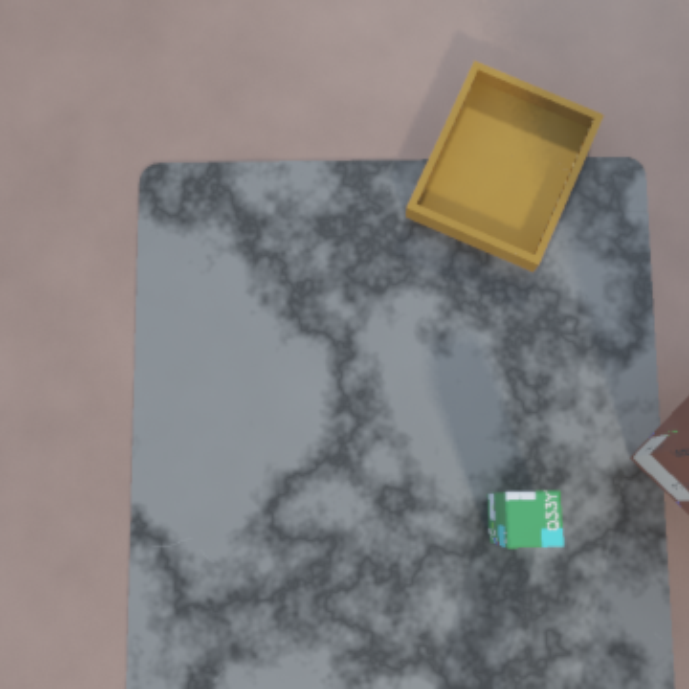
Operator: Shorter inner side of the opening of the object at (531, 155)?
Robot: 0.058 m
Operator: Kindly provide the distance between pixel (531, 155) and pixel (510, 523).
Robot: 0.178 m
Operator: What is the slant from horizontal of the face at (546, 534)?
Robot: 2 degrees
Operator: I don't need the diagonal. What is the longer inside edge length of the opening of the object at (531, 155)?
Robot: 0.070 m
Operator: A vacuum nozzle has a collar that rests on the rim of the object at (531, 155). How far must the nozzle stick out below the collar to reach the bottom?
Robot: 0.012 m
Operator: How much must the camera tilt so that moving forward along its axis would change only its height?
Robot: 9 degrees
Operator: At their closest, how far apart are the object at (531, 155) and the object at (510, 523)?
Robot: 0.100 m
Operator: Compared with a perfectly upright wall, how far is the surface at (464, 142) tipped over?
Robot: 90 degrees
